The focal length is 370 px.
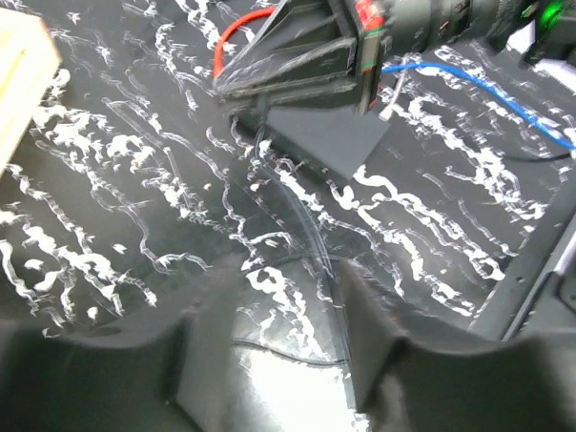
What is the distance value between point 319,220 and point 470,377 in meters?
0.341

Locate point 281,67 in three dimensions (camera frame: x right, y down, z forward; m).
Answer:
(-0.003, -0.083, 0.209)

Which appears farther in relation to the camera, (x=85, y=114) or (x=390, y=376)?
(x=85, y=114)

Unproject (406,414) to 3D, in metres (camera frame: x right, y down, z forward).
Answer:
(0.023, 0.038, 0.070)

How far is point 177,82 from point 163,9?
0.416 feet

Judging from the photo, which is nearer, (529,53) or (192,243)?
(529,53)

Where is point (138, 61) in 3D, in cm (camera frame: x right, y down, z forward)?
(-17.5, -18.1, 43.8)

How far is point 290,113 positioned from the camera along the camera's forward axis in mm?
412

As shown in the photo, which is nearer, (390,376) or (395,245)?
(390,376)

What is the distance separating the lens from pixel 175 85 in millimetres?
433

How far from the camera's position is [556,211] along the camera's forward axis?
1.512 feet

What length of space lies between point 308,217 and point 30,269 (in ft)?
0.836

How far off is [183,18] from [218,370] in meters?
0.490

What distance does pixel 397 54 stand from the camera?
23.5 cm

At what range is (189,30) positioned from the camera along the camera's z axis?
1.558 ft

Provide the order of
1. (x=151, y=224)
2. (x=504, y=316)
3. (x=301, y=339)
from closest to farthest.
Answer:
1. (x=301, y=339)
2. (x=151, y=224)
3. (x=504, y=316)

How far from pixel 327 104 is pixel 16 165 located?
311 millimetres

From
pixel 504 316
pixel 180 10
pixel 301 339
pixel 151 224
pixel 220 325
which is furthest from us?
pixel 180 10

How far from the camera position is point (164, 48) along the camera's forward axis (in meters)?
0.455

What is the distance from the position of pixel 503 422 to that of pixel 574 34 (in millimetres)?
246

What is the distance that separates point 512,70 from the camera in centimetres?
56.2

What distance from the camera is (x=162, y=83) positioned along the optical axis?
43.1 cm

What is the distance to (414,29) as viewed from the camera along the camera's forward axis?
0.725 feet
